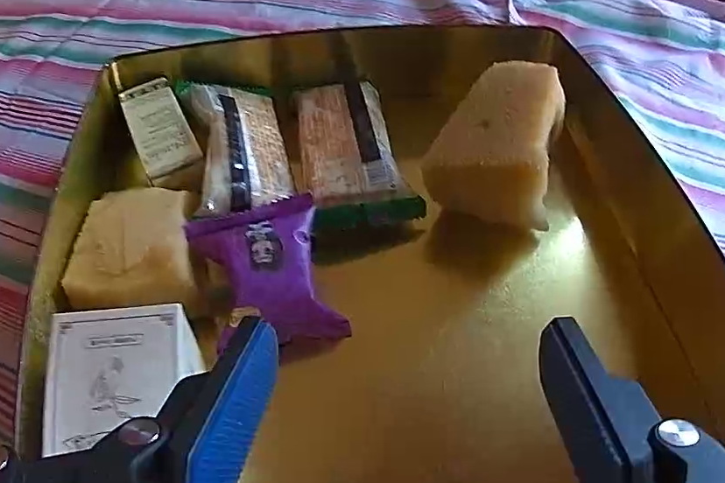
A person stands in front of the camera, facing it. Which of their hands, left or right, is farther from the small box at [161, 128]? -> Left
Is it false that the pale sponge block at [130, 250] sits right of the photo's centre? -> Yes
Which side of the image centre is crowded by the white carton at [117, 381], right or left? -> Left
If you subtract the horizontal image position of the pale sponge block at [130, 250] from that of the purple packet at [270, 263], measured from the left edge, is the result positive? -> Yes
